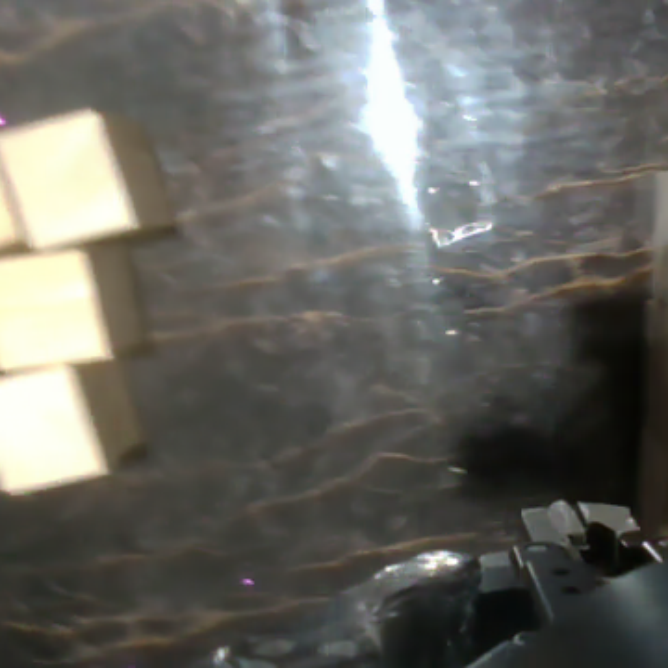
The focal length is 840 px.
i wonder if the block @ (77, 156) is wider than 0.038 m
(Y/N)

Y

